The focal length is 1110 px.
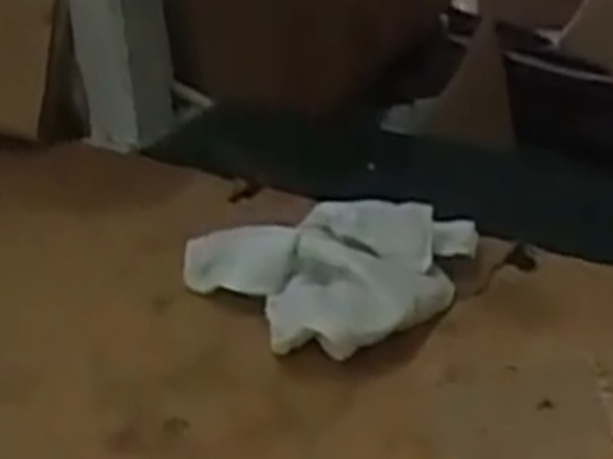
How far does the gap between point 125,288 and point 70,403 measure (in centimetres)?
8.0

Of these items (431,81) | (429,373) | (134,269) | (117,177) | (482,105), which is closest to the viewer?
(429,373)

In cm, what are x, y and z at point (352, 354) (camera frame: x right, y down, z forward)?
(1.9, 5.3, 47.0)

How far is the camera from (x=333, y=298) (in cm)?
47.9

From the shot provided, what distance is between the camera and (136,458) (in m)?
0.43

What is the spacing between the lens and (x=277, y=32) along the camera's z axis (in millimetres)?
1078

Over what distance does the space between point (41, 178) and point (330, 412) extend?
264 mm

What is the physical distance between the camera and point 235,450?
438mm

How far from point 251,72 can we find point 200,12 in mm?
79

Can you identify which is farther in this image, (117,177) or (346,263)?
(117,177)

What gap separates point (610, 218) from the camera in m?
0.65

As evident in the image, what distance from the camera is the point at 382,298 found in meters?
0.48

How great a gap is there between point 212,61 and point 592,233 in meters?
0.58

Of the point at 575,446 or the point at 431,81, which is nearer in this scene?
the point at 575,446

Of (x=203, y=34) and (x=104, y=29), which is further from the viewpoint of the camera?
(x=203, y=34)

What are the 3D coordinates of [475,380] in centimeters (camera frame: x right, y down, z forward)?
(7.2, 6.5, 47.2)

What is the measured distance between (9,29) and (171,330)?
0.838 feet

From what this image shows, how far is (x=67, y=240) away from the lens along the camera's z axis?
565 millimetres

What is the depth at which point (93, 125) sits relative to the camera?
709 millimetres

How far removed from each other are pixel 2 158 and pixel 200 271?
8.06 inches

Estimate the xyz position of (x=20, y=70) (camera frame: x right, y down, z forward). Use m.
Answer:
(-0.170, -0.094, 0.669)

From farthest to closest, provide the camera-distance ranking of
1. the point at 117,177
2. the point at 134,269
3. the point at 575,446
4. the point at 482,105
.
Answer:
1. the point at 482,105
2. the point at 117,177
3. the point at 134,269
4. the point at 575,446

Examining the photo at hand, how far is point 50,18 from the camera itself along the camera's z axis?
2.141ft
